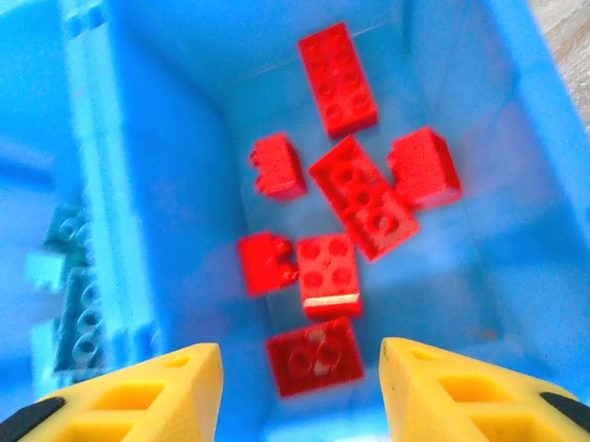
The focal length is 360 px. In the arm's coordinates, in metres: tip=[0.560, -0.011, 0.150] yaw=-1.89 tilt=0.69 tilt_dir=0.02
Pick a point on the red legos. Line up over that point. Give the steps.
Red legos: pixel (359, 198)
Where the gripper would land: (351, 325)
Offset right in the picture ≈ 0.008 m
Offset up in the picture ≈ 0.067 m
Picture right, in the arm's axes = (cos(yaw), sin(yaw)) = (cos(-1.89), sin(-1.89)) = (-0.314, -0.949)
Picture up, in the arm's axes = (-sin(yaw), cos(yaw)) = (0.949, -0.314)
Move = offset right * picture right + offset up * picture up = 0.008 * (-0.314, -0.949) + 0.067 * (0.949, -0.314) = (0.061, -0.029) m
Goal = tip + move = (0.560, -0.011) + (0.061, -0.029) = (0.621, -0.040) m
Distance to move = sqrt(0.061^2 + (-0.029)^2) = 0.068 m
Lined up already (within 0.02 m)? 0.068 >= 0.02, so no
